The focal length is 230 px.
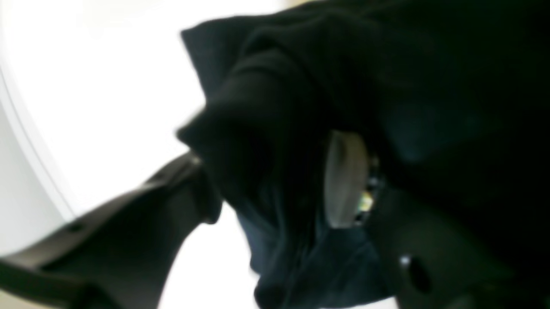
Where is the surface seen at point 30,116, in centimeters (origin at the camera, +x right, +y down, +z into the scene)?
(-31.0, -5.0, 28.4)

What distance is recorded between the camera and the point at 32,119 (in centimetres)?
28.5

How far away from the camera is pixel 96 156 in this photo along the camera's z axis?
259 millimetres

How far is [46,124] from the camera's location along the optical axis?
0.274 metres

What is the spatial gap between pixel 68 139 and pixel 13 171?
7.79 inches

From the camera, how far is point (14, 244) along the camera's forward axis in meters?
0.364

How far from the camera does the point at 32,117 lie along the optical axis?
282mm

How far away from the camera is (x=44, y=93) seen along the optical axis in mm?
242

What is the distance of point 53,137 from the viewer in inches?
11.20

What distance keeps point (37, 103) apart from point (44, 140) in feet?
0.229

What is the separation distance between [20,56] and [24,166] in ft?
0.779

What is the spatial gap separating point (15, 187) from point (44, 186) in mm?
36

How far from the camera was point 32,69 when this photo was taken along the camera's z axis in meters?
0.229

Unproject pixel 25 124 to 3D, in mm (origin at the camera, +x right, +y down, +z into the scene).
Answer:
(-339, -44, 304)

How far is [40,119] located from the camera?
27.5cm

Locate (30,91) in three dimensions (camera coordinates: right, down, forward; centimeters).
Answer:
(-27.5, -7.2, 25.2)
